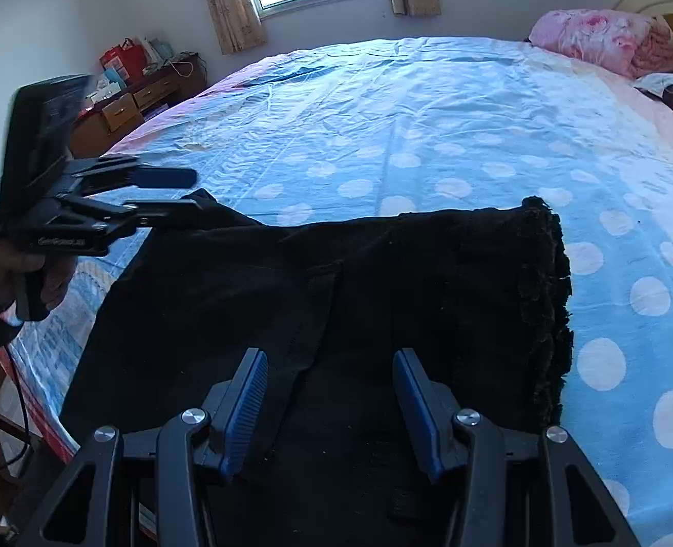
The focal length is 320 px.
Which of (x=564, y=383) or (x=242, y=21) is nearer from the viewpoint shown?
(x=564, y=383)

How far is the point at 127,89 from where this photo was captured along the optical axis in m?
1.448

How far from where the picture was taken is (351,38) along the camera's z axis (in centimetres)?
173.4

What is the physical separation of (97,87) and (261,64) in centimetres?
144.5

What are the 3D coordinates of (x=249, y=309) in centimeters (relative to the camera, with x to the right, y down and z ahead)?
(-4.4, 1.8, 15.6)

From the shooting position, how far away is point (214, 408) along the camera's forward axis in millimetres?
81

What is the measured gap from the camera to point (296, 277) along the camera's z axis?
16.0cm

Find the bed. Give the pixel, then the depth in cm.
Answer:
[426, 125], 32.9 cm

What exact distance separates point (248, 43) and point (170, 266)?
2382 mm

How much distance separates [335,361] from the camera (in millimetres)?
133

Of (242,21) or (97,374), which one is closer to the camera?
(97,374)

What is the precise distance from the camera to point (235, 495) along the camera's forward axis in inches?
4.05

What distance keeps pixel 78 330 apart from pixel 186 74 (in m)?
2.445

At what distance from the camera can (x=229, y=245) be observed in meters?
0.180

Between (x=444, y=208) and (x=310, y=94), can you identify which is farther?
(x=310, y=94)

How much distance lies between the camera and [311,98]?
510 millimetres

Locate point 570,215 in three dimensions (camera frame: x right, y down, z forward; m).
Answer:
(0.172, -0.042, 0.181)

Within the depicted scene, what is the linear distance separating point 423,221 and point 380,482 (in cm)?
11.4

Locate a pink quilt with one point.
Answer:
(595, 36)
